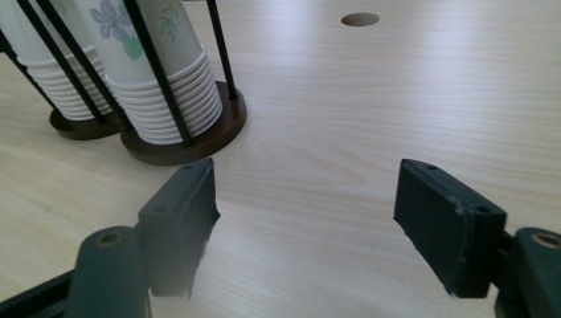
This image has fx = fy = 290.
* **pixel of the cups:** (x=125, y=40)
* **camera-to-pixel (x=172, y=213) distance:** 7 cm.
* **pixel (x=310, y=292) distance from lens:** 14 cm.
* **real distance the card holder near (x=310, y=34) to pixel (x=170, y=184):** Not in the image.
